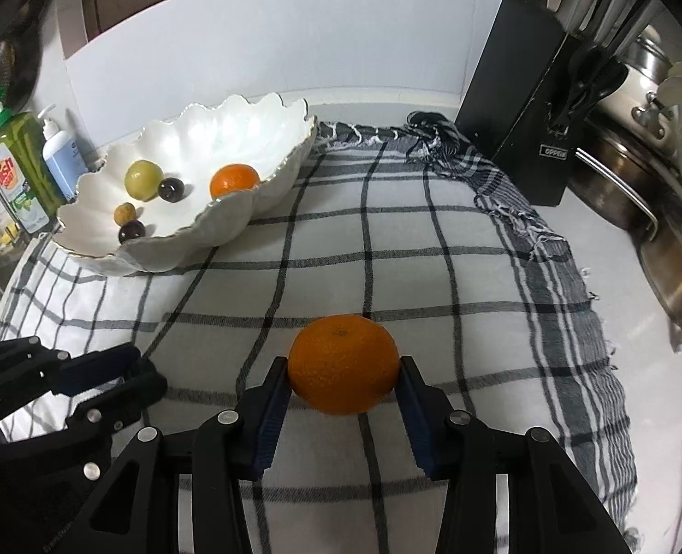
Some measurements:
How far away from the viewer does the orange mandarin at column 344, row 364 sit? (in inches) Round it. about 4 inches
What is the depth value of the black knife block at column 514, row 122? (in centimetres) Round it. about 21 centimetres
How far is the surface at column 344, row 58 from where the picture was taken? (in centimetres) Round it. about 29 centimetres
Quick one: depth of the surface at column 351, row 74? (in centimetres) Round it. about 31 centimetres
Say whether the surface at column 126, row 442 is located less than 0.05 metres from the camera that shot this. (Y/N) N
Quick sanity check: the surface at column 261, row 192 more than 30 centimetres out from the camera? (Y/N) N
